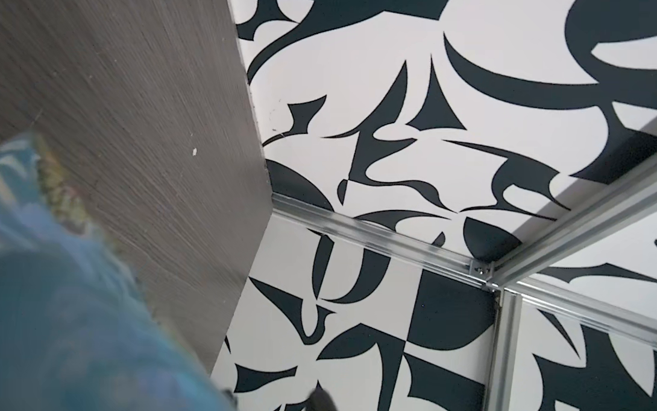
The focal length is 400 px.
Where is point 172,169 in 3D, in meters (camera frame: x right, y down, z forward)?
(-0.131, -0.029, 0.322)

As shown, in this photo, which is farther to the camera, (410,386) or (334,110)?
(410,386)

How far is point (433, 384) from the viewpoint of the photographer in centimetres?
73.1

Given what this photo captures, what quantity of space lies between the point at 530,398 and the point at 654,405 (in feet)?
0.605

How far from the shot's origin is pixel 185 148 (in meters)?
0.336

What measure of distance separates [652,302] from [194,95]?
738 millimetres

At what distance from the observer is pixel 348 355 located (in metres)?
0.739

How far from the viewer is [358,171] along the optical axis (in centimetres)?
62.6

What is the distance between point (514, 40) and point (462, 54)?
0.137 ft

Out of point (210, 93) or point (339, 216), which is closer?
point (210, 93)

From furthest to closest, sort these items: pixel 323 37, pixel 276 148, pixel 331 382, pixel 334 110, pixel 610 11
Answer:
pixel 331 382
pixel 276 148
pixel 334 110
pixel 323 37
pixel 610 11

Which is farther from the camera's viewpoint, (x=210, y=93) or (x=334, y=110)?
(x=334, y=110)

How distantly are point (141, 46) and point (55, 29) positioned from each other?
7.0cm

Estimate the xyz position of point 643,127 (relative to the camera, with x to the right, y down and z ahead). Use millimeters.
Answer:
(275, -67, 404)

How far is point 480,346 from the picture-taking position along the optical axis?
0.756 metres

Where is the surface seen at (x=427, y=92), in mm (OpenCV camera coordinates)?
(99, -112, 438)

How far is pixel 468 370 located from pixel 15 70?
2.485 ft

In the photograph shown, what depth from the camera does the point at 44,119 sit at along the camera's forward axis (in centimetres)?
17.6

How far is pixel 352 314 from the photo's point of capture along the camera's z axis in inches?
30.07

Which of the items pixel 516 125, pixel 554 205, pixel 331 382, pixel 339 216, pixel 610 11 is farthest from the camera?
pixel 339 216

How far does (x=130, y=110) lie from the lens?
0.242 m

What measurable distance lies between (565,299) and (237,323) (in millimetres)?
569

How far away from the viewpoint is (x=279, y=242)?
804 millimetres
